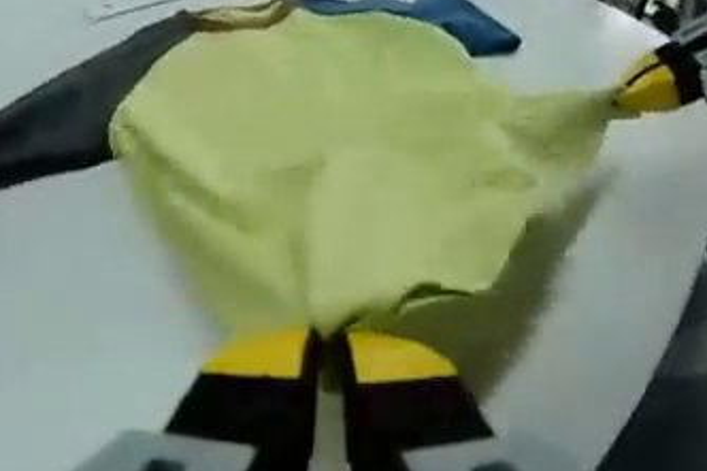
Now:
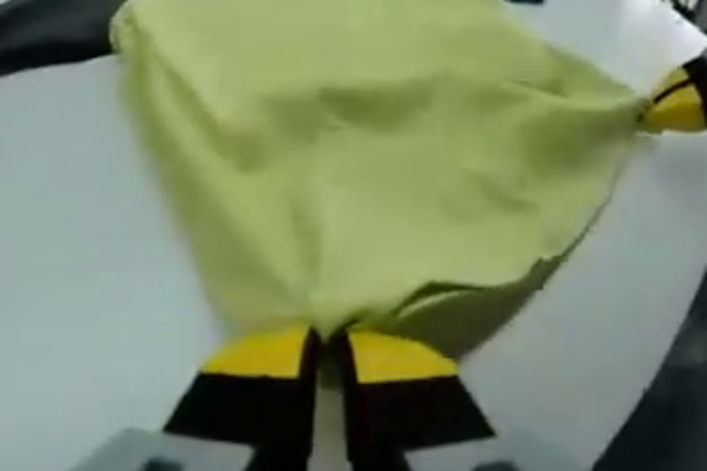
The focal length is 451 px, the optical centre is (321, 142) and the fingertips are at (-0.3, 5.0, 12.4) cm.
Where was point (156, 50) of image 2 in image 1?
[157, 150]
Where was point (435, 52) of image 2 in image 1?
[414, 118]
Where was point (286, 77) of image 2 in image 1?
[278, 155]
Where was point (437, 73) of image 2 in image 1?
[417, 135]
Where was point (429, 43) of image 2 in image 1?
[407, 111]
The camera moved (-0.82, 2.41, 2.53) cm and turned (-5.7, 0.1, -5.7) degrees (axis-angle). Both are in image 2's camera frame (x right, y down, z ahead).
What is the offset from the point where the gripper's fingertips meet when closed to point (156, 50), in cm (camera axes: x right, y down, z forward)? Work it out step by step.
Same point in image 1: (157, 150)
Lens distortion: too large to triangulate
Depth by eye ≈ 24.9 cm
Right of the camera ≈ -9.7 cm
Down from the camera ≈ -5.4 cm
From the fingertips = (right, down, depth) − fingertips = (-9.7, -5.4, 24.9) − (-0.3, 5.0, 12.4) = (-9.4, -10.4, 12.5) cm
Between the fingers? no
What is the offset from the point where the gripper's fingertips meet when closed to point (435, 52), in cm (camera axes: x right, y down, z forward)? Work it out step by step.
Same point in image 1: (414, 118)
Lens distortion: too large to triangulate
Depth by eye ≈ 28.0 cm
Right of the camera ≈ 7.4 cm
Down from the camera ≈ -5.8 cm
From the fingertips = (right, down, depth) − fingertips = (7.4, -5.8, 28.0) − (-0.3, 5.0, 12.4) = (7.7, -10.8, 15.6) cm
Between the fingers? no
